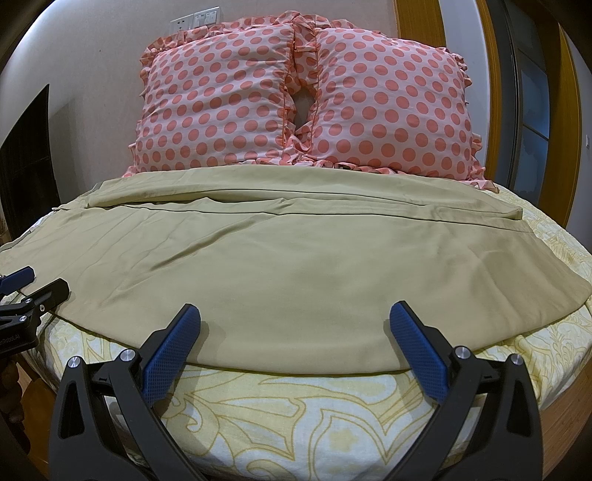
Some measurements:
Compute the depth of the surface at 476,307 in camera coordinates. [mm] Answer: About 106 millimetres
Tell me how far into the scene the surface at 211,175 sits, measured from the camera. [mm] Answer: About 319 millimetres
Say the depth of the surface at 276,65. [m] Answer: About 0.419 metres
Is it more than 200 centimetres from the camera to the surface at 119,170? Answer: No
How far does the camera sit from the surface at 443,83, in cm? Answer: About 34.4 centimetres
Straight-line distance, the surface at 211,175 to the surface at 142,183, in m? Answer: About 0.146 metres
